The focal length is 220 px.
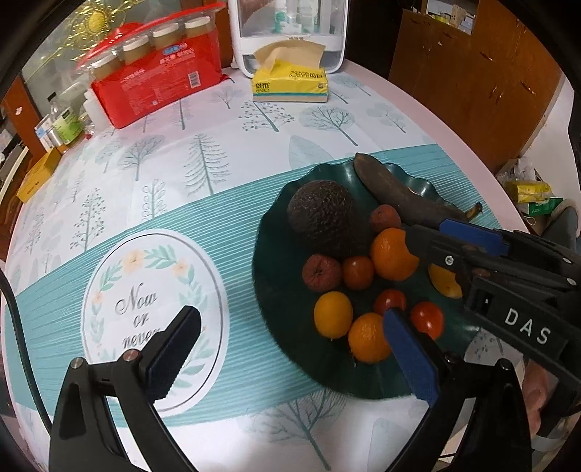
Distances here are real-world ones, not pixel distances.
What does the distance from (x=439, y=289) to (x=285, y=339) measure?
0.482 ft

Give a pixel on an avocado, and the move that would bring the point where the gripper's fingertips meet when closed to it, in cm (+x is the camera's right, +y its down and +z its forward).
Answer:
[321, 212], offset (2.4, -5.9, 3.4)

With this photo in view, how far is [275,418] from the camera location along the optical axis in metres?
0.146

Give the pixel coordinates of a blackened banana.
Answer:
(403, 192)

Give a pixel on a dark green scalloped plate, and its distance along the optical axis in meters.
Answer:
(275, 275), 0.184 meters

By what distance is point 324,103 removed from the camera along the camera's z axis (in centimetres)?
34.5

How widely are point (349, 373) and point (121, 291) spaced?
9.49 inches

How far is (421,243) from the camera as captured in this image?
0.116 m

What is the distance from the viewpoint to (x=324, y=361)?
0.152 metres

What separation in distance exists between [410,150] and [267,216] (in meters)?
0.259

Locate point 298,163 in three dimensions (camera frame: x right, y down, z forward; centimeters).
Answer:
(1.2, -10.4, 26.8)

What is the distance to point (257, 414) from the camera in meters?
0.147

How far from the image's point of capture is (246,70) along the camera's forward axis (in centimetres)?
38.0

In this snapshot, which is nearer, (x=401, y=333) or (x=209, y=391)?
(x=401, y=333)

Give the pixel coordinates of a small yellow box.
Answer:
[36, 174]

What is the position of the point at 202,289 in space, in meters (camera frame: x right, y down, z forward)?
(-0.081, 0.041, 0.197)

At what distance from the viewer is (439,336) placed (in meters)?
0.161

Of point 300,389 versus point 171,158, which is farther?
point 171,158

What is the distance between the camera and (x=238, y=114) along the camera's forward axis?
1.076 feet

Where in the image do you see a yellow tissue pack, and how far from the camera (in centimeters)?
[290,82], 30.9 centimeters

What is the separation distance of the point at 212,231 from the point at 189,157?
0.139 metres

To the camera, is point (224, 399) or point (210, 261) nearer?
point (224, 399)

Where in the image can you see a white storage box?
[290, 32]
